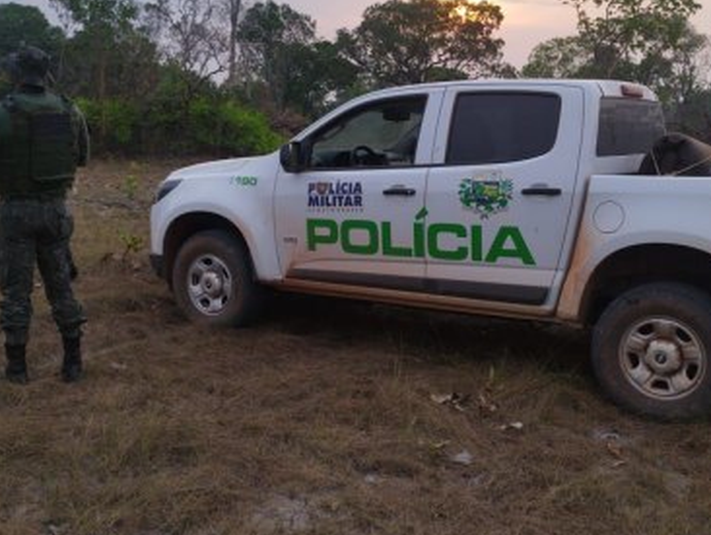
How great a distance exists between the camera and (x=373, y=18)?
42385 millimetres

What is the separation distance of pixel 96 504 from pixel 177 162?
16.5 metres

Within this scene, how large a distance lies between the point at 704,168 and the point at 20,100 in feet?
12.8

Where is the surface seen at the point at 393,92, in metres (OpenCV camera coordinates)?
(0.25, -1.14, 5.53)

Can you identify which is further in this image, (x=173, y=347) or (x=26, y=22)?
(x=26, y=22)

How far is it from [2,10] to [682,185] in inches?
2122

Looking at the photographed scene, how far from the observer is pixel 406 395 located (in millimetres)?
4755

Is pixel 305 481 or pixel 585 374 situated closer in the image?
pixel 305 481

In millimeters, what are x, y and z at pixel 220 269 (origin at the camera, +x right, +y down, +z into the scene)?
(-976, 12, 6190)

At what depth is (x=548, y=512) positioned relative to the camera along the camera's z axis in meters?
3.55

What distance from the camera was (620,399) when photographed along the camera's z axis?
4.62 meters

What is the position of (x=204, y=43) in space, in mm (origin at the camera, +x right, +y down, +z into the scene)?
(-5352, -7956, 30141)

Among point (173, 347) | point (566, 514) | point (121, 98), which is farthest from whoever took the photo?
point (121, 98)

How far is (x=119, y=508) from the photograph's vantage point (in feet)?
11.4

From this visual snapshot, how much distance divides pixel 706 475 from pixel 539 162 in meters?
1.90

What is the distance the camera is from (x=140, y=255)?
8.63 metres

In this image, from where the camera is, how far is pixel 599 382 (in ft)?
15.6

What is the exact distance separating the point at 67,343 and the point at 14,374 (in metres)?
0.33

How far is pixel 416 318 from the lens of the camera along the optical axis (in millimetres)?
6657

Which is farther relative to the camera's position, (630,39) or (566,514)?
(630,39)

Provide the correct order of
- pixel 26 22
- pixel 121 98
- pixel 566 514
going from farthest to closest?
pixel 26 22 → pixel 121 98 → pixel 566 514

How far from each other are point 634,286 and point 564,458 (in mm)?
1143

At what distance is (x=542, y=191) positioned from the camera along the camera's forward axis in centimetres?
479
